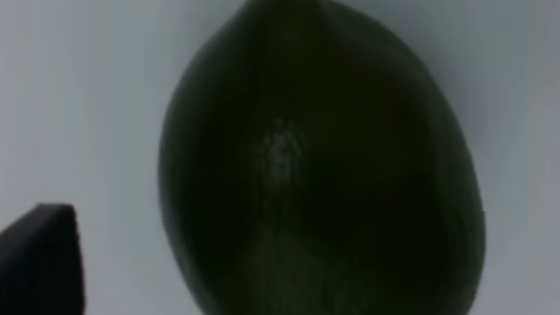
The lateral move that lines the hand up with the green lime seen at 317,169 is 0.1 centimeters left.
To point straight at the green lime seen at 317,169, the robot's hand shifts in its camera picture up.
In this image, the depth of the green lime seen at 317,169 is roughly 11.8 centimeters.
